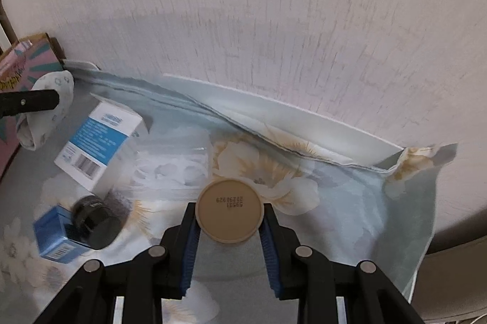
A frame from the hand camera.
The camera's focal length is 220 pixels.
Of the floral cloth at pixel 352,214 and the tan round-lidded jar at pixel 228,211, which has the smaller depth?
the tan round-lidded jar
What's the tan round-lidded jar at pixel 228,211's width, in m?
0.032 meters
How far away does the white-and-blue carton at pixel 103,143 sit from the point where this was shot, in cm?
19.9 centimeters
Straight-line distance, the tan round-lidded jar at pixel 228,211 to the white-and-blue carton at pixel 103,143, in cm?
16.5 centimeters
